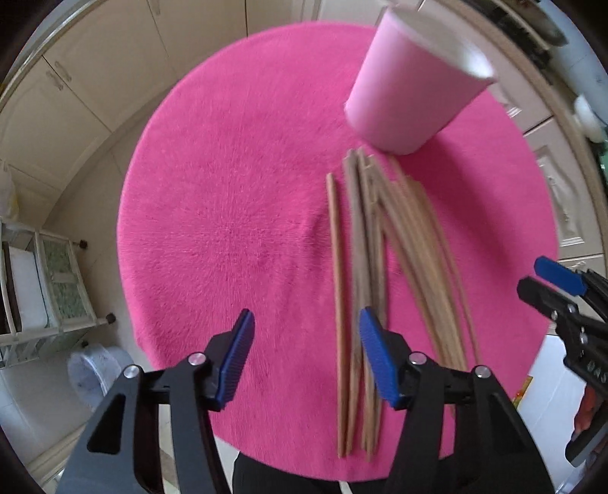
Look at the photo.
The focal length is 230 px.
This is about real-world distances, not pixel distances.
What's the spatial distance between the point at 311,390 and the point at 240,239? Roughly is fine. My estimate is 12 cm.
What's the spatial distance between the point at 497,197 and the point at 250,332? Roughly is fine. My estimate is 27 cm.
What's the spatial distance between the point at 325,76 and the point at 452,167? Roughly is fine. My estimate is 15 cm.
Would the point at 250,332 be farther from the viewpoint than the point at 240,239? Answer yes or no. No
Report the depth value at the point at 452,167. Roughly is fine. Estimated at 18 cm.
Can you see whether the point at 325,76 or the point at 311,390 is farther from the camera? The point at 325,76, by depth.
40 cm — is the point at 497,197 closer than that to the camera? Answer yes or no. Yes
